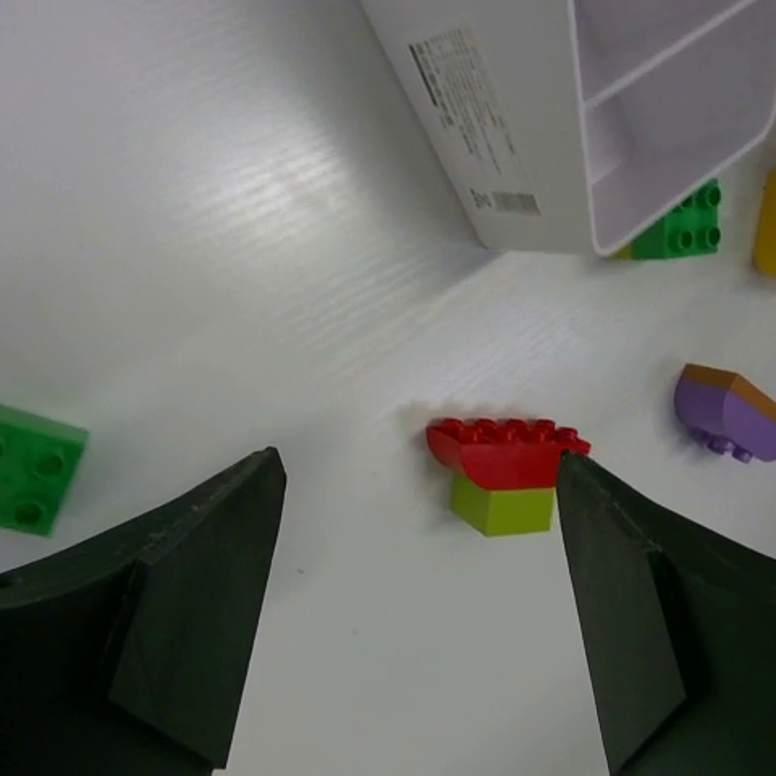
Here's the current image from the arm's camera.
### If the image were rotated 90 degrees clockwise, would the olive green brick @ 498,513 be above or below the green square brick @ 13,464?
below

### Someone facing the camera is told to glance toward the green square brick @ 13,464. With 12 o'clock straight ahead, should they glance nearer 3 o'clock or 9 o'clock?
3 o'clock

